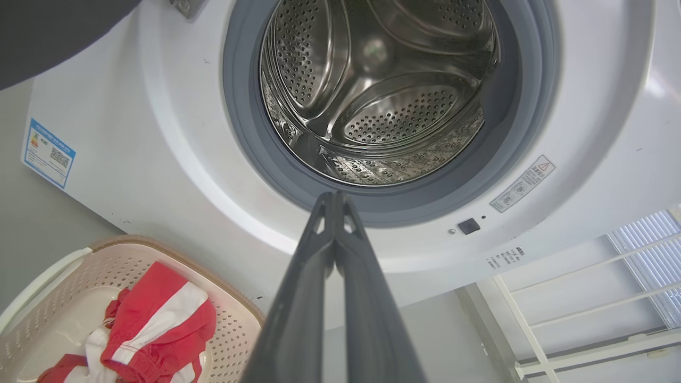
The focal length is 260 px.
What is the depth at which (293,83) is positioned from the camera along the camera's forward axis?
67.3cm

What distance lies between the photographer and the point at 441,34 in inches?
21.39

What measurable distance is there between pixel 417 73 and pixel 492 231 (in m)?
0.416

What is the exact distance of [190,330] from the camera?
34.9cm

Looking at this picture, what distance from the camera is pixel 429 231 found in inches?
14.90

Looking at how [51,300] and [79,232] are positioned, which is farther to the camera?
[79,232]

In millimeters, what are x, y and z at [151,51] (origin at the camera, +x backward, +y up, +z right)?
(-273, 142, -199)

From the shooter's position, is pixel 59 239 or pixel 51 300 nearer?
pixel 51 300

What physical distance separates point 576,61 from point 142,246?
1.811 feet

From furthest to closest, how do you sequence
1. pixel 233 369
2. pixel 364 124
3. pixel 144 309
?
pixel 364 124
pixel 233 369
pixel 144 309

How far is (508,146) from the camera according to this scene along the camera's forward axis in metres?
0.288

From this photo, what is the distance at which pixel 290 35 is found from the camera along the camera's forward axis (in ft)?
2.013

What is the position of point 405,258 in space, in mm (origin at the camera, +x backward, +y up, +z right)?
(-410, -116, 104)

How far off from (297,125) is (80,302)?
54.7 cm

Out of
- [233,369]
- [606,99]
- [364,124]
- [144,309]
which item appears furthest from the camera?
[364,124]

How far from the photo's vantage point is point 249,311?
1.390 ft

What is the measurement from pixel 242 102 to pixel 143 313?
28.9 centimetres

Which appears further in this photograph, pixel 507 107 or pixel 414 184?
pixel 414 184

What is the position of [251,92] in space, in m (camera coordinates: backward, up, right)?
(-0.315, 0.110, -0.104)

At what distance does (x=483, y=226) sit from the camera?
1.177ft

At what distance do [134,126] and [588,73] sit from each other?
49.2cm

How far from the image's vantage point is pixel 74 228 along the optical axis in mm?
419

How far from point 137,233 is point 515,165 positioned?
581mm
